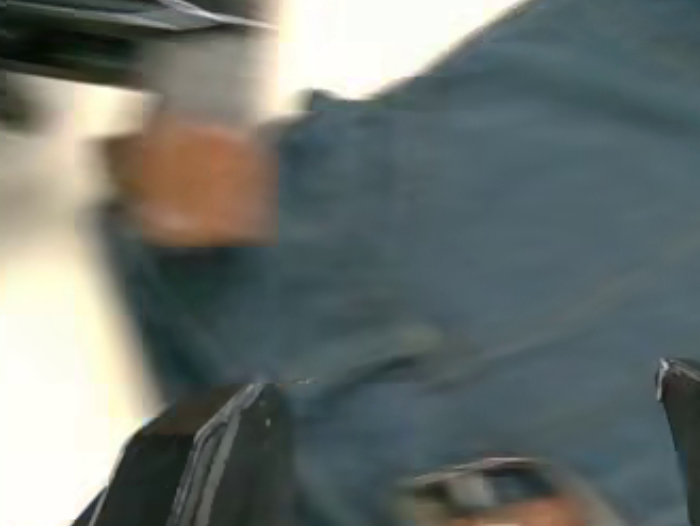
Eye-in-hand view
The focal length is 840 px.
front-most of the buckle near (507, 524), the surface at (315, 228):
the buckle near (507, 524)
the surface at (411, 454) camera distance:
20.0 cm
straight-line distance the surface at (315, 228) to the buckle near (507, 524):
12.3 cm
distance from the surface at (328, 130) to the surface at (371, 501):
16.2 cm
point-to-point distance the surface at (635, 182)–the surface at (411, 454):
13.7 cm
